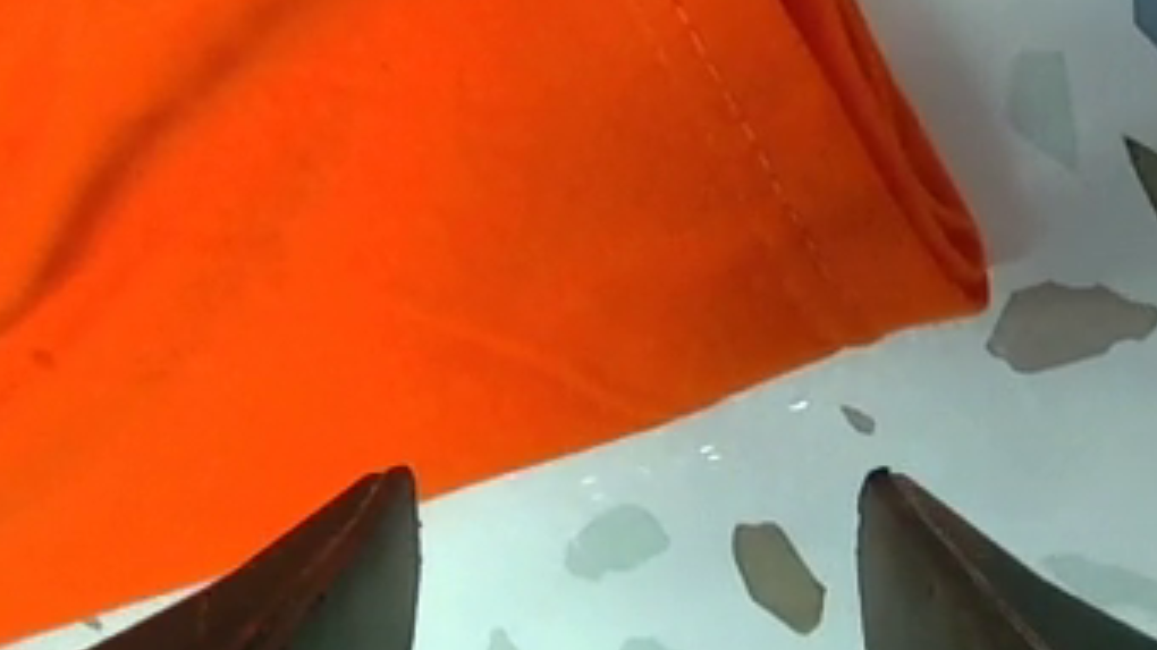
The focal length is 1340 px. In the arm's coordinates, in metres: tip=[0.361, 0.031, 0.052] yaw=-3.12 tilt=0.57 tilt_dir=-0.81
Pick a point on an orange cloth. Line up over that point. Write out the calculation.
Orange cloth: at (192, 18)
Spot straight below the gripper: (755, 354)
Error right in the picture ≈ -0.086 m
Error up in the picture ≈ 0.038 m
Picture right, in the arm's axes = (cos(yaw), sin(yaw)) = (cos(-3.12), sin(-3.12)) = (-1.000, -0.022)
Picture up, in the arm's axes = (-sin(yaw), cos(yaw)) = (0.022, -1.000)
Move = error right × picture right + error up × picture up = -0.086 × (-1.000, -0.022) + 0.038 × (0.022, -1.000) = (0.087, -0.036) m
Target = tip + move = (0.361, 0.031) + (0.087, -0.036) = (0.448, -0.005) m
Length of the move = √(0.087² + (-0.036)²) = 0.094 m
Lined up before moving (within 0.02 m)? 0.094 ≥ 0.02, so no
